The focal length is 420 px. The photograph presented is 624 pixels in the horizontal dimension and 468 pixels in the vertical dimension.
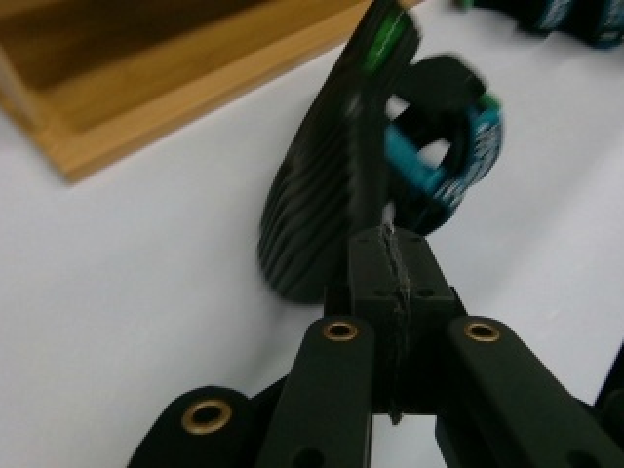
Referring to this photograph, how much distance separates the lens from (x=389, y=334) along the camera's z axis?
0.260 feet

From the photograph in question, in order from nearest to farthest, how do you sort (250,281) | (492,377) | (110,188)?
(492,377)
(250,281)
(110,188)

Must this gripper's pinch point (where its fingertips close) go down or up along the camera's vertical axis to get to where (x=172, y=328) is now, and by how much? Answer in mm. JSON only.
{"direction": "down", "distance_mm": 33}

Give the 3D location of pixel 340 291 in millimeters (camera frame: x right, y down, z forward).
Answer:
(6, 13, 93)

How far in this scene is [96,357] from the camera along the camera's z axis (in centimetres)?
18.1

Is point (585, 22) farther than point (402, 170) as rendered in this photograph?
Yes

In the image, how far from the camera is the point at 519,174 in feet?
0.803

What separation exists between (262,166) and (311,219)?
0.093 meters

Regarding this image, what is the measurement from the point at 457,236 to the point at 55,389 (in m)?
0.192

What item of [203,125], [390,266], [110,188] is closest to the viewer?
[390,266]

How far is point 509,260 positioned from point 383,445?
112mm

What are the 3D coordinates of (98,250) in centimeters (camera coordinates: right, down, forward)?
(-10.1, 0.8, 21.0)

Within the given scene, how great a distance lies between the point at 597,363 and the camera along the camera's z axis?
18.0cm

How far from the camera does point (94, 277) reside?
20.2cm

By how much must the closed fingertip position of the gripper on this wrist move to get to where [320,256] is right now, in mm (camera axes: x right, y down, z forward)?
(-16, 1, 45)

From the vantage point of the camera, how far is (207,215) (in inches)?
8.78

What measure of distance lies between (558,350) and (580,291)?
37mm

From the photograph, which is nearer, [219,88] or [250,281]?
[250,281]

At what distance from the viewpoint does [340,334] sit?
0.073m

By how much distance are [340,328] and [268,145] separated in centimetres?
19.5

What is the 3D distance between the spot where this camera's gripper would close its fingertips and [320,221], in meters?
0.047

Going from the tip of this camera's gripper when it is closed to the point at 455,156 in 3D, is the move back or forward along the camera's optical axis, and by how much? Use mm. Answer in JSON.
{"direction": "forward", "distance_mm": 61}

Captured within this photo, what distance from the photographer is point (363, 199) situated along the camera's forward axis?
0.141m

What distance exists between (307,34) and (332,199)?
207 mm

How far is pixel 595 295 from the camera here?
0.653ft

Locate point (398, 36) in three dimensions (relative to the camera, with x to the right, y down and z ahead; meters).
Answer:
(0.032, -0.073, 0.154)

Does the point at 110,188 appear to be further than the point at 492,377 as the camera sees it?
Yes
